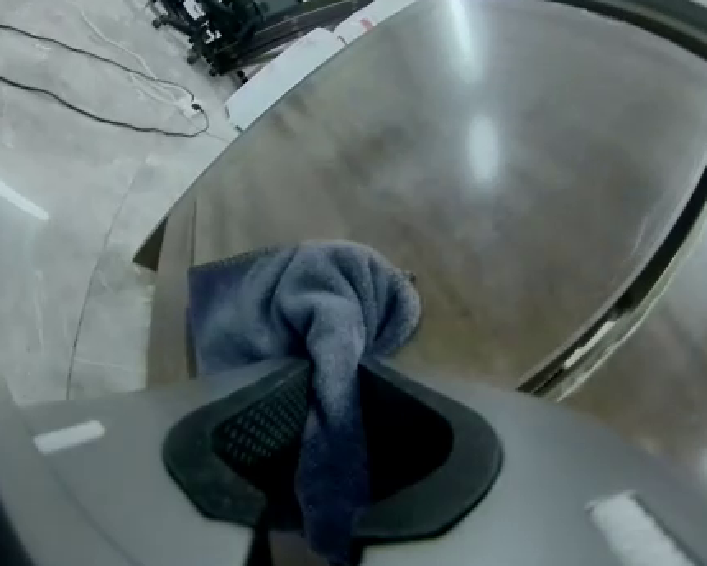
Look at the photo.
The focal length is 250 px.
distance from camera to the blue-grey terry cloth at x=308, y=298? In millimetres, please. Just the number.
107
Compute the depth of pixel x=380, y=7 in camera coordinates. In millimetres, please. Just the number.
942
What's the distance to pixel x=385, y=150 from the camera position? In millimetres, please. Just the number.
146
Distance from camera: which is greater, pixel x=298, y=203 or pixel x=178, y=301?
pixel x=178, y=301
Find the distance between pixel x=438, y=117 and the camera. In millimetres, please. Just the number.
134
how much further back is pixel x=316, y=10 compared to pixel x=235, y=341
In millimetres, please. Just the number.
1271
